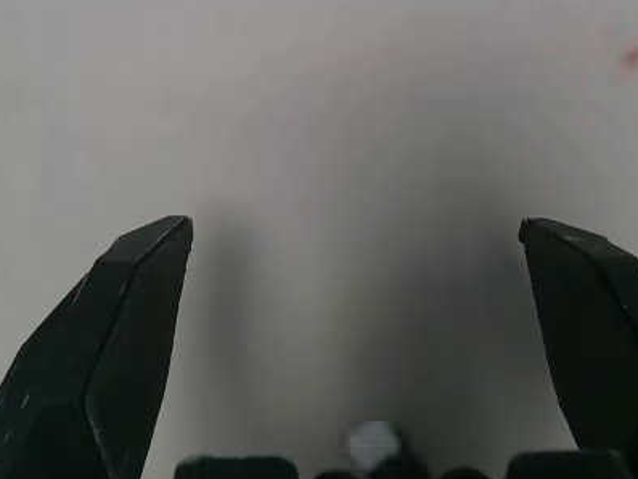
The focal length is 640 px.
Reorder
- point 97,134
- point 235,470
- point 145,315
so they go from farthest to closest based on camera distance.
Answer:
point 97,134
point 145,315
point 235,470

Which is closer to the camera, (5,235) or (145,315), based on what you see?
(145,315)

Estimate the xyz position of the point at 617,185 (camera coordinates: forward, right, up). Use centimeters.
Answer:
(16.9, 7.9, 1.4)

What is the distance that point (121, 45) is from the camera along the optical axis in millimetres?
142

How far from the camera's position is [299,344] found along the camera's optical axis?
0.164m

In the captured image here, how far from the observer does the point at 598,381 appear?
0.317 ft

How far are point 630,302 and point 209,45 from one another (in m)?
0.103

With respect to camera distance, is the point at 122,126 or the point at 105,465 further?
the point at 122,126

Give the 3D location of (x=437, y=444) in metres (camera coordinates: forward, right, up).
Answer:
(0.177, 0.032, -0.055)

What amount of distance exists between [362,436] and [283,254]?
0.054 metres

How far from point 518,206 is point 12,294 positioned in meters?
0.129

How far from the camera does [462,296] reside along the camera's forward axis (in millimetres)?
169

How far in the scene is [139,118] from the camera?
5.75 inches

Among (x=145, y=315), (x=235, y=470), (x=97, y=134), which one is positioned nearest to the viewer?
(x=235, y=470)

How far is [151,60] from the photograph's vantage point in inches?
5.66

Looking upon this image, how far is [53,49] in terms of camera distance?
0.140m

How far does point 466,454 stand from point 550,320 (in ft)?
0.254

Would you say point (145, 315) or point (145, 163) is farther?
point (145, 163)

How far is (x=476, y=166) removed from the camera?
162 millimetres

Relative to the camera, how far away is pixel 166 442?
16.4cm

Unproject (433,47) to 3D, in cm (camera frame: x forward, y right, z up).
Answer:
(15.4, 2.8, 4.7)

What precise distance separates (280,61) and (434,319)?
3.04 inches

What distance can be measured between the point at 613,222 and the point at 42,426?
0.150 meters
